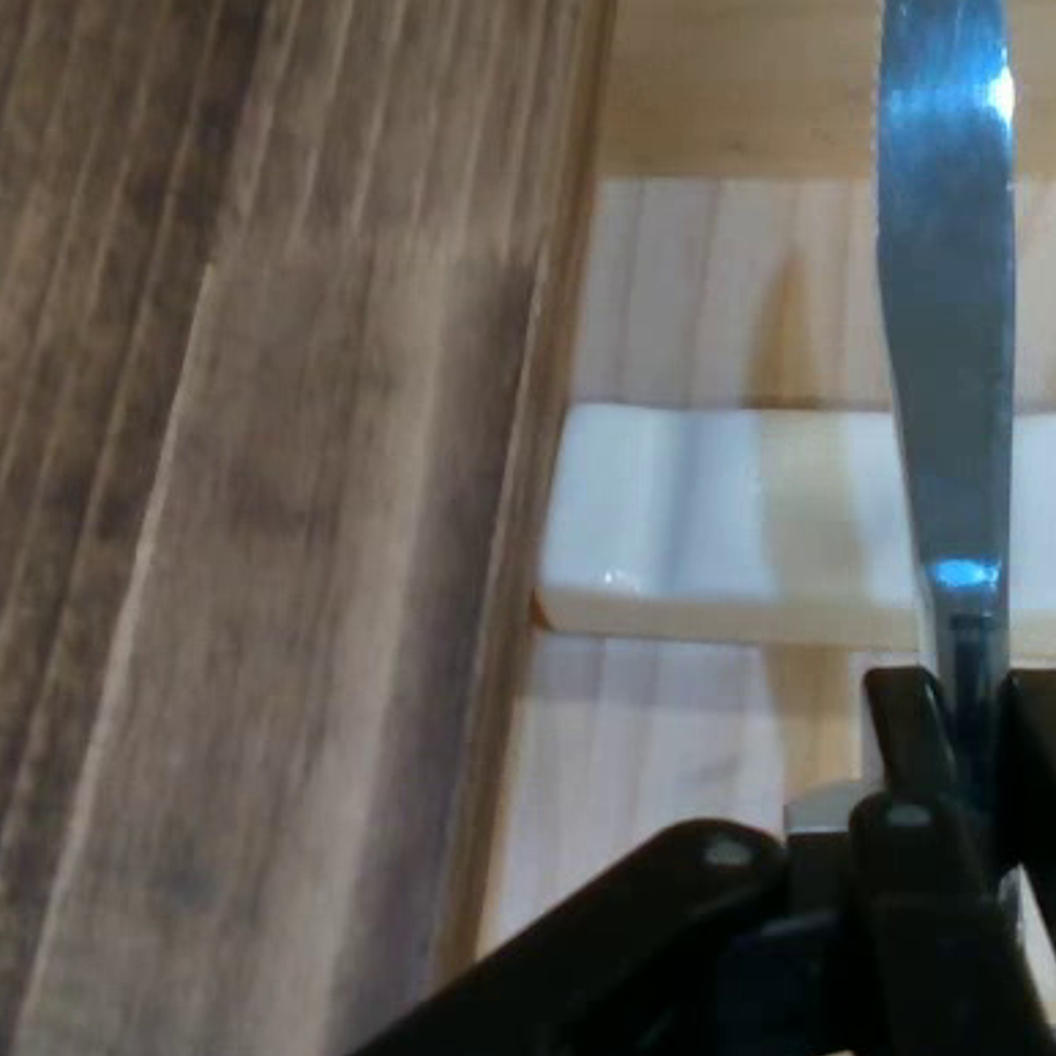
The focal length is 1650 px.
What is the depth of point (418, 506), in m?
0.213
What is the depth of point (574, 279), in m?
0.245
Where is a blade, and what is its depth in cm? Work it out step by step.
Pixel: (975, 448)
Edges: (885, 316), (1010, 316)
Span in pixels = 1010 - 885 = 125 px
True span ~ 1.3 cm
Depth = focal length * true span / span in pixels = 1650 * 1.3 / 125 = 17.2 cm
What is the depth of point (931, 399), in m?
0.174
